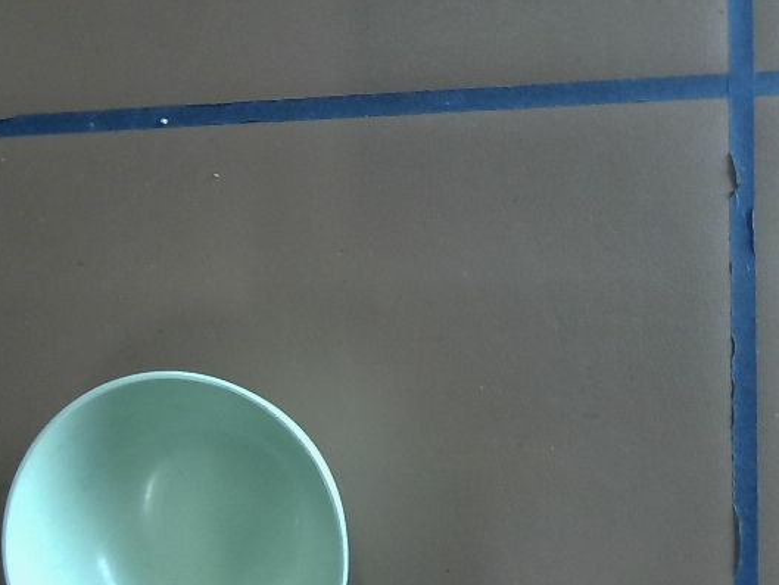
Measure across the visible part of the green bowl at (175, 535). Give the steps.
Actual size ≈ 13.4 cm
Edges: (3, 537), (345, 537)
Size in the image = 345 − 3 = 342 px
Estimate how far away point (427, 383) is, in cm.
30.3
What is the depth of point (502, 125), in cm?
29.8
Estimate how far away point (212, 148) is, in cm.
31.1
